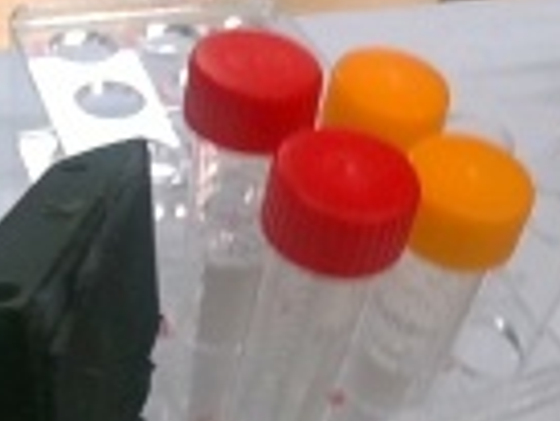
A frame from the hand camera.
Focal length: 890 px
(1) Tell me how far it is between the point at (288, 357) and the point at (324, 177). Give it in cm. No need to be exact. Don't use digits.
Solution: Five centimetres
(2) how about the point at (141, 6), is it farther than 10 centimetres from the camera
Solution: Yes
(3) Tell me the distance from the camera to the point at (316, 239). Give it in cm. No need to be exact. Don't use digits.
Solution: Twelve centimetres
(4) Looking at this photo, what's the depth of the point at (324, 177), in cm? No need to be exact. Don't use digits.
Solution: Twelve centimetres
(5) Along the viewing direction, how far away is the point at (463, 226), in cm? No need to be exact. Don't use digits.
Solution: Thirteen centimetres
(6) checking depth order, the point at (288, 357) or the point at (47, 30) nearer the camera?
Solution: The point at (288, 357)
